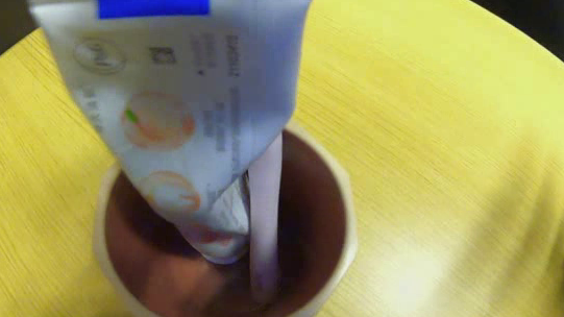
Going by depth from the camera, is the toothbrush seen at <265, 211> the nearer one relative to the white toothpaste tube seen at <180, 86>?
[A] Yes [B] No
B
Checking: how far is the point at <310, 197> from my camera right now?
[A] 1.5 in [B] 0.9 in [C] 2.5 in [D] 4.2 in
D
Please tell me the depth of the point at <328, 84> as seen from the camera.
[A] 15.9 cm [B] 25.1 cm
B
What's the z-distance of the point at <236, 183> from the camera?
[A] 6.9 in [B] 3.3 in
B
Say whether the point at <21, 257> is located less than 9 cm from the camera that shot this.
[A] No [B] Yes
A
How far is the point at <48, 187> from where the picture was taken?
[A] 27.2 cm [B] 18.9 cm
B
